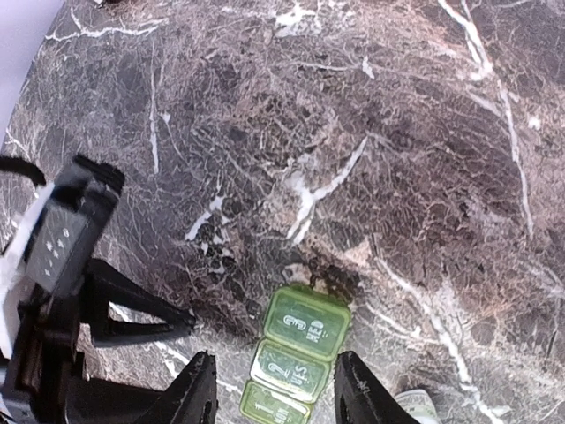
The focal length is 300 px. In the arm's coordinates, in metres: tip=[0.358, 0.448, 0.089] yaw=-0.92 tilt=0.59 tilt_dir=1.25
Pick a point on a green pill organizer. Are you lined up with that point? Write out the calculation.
Green pill organizer: at (305, 321)
Spot straight below the gripper: (311, 323)
Error right in the image ≈ -0.003 m
Error up in the image ≈ 0.001 m
Image right, in the arm's axes = (cos(yaw), sin(yaw)) = (cos(-0.92), sin(-0.92)) = (0.606, -0.796)
Image up, in the arm's axes = (-sin(yaw), cos(yaw)) = (0.796, 0.606)
Move = error right * image right + error up * image up = -0.003 * (0.606, -0.796) + 0.001 * (0.796, 0.606) = (-0.001, 0.003) m
Target = tip + move = (0.358, 0.448) + (-0.001, 0.003) = (0.357, 0.451) m
Distance to move = sqrt((-0.001)^2 + 0.003^2) = 0.003 m
Lined up (within 0.02 m)? 0.003 < 0.02, so yes
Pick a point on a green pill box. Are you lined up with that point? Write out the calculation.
Green pill box: at (281, 368)
Spot straight below the gripper: (311, 323)
Error right in the image ≈ -0.016 m
Error up in the image ≈ -0.027 m
Image right, in the arm's axes = (cos(yaw), sin(yaw)) = (cos(-0.92), sin(-0.92)) = (0.606, -0.796)
Image up, in the arm's axes = (-sin(yaw), cos(yaw)) = (0.796, 0.606)
Move = error right * image right + error up * image up = -0.016 * (0.606, -0.796) + (-0.027) * (0.796, 0.606) = (-0.031, -0.004) m
Target = tip + move = (0.358, 0.448) + (-0.031, -0.004) = (0.327, 0.444) m
Distance to move = sqrt((-0.031)^2 + (-0.004)^2) = 0.031 m
Lined up (within 0.02 m)? 0.031 >= 0.02, so no
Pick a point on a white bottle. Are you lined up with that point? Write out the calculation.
White bottle: at (415, 402)
Spot straight below the gripper: (311, 323)
Error right in the image ≈ 0.056 m
Error up in the image ≈ -0.047 m
Image right, in the arm's axes = (cos(yaw), sin(yaw)) = (cos(-0.92), sin(-0.92)) = (0.606, -0.796)
Image up, in the arm's axes = (-sin(yaw), cos(yaw)) = (0.796, 0.606)
Move = error right * image right + error up * image up = 0.056 * (0.606, -0.796) + (-0.047) * (0.796, 0.606) = (-0.003, -0.073) m
Target = tip + move = (0.358, 0.448) + (-0.003, -0.073) = (0.355, 0.375) m
Distance to move = sqrt((-0.003)^2 + (-0.073)^2) = 0.073 m
Lined up (within 0.02 m)? 0.073 >= 0.02, so no
